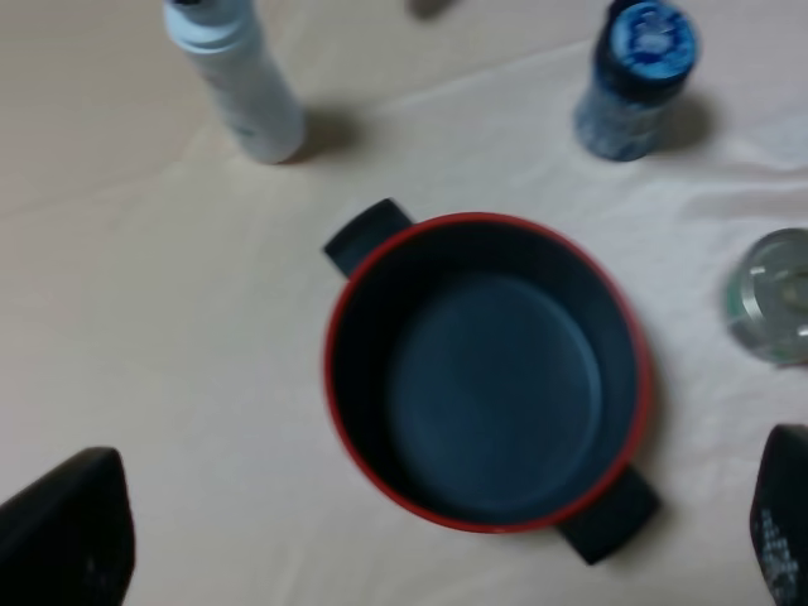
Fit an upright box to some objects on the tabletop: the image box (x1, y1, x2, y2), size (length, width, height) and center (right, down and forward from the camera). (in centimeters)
1. black pot: [324, 201, 658, 563], [14.7, 14.4, 7.0], [3.6, 3.7, 37.2] cm

